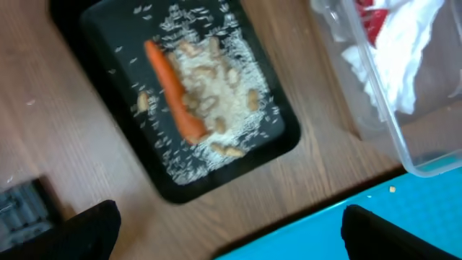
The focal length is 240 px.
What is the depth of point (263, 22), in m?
0.29
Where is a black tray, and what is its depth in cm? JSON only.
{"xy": [284, 137], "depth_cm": 30.9}
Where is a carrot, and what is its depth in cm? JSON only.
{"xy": [173, 94], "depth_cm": 28.7}
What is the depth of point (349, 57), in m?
0.28
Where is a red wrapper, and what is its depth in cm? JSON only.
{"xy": [372, 17], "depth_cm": 23.9}
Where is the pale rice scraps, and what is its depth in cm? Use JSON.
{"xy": [216, 94], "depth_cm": 29.3}
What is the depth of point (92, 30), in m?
0.29
